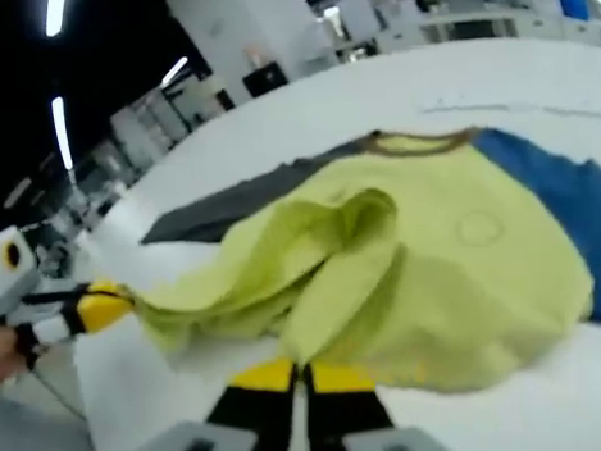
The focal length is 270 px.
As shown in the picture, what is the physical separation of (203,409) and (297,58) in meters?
2.94

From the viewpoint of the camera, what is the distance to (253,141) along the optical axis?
60.3 cm

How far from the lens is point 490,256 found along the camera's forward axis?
0.14 metres

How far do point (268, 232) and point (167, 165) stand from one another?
1.13 m

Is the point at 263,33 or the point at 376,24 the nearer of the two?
the point at 376,24

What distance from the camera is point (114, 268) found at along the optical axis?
1.570 ft

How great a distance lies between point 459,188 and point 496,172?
0.04 meters

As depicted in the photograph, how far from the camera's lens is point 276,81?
7.690 feet

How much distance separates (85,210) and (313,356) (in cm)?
614.2

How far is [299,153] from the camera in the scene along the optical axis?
406mm

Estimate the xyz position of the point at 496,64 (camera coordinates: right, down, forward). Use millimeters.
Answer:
(393, -327, 357)

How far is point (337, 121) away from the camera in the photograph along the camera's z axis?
0.44 meters

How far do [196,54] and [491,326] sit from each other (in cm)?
358.1

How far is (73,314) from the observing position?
0.495 ft

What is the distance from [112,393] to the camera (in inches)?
7.81

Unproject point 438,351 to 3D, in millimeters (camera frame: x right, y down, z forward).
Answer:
(65, 58, 103)

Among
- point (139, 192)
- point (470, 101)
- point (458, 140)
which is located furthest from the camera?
point (139, 192)

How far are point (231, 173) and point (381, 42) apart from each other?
6.847 feet

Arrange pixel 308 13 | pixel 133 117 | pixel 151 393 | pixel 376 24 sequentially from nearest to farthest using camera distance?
pixel 151 393, pixel 376 24, pixel 308 13, pixel 133 117

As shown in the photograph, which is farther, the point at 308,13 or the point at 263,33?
the point at 308,13

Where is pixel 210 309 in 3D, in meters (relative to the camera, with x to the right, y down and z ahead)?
(-0.064, 0.059, 0.176)

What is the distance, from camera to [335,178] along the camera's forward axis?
28.1cm

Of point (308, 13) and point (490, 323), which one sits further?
point (308, 13)
